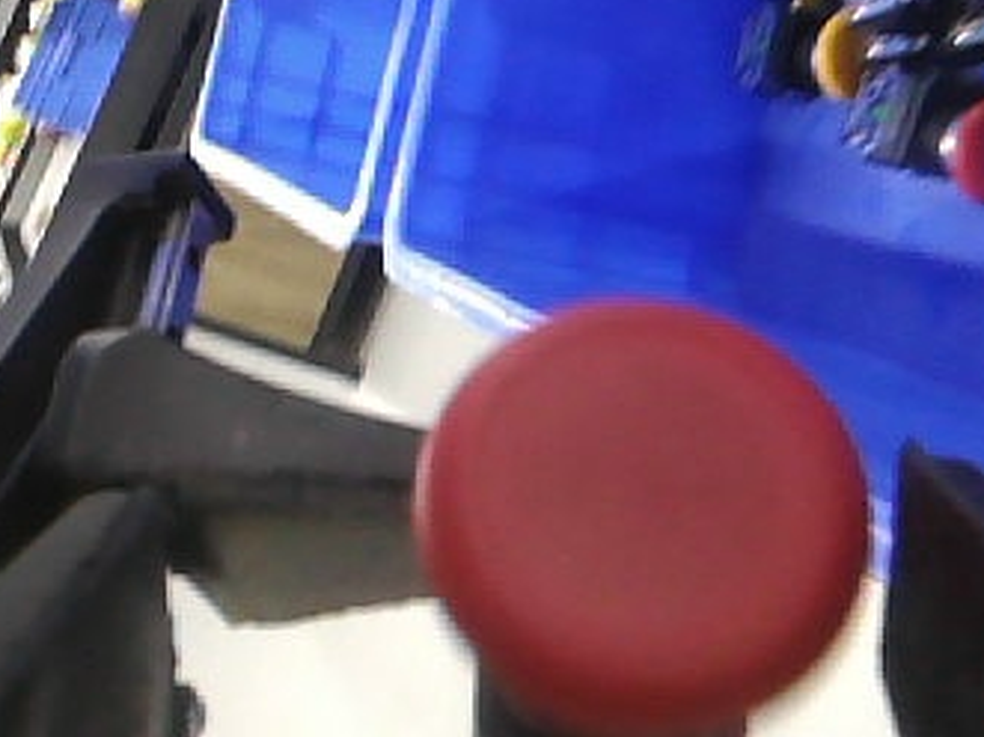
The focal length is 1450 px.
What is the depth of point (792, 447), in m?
0.111
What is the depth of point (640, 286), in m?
0.633
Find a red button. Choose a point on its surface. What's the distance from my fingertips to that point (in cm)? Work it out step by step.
Where the fingertips would meet: pixel (525, 581), depth ≈ 11.7 cm
Red button: pixel (640, 500), depth ≈ 11.0 cm
Forward = object depth - fingertip depth = 11.0 - 11.7 = -0.7 cm
Right of the fingertips ≈ 0.9 cm
Down from the fingertips ≈ -0.8 cm
Distance = √(forward² + right² + down²) = √((-0.7)² + 0.9² + (-0.8)²) = 1.4 cm
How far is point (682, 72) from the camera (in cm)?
63.3
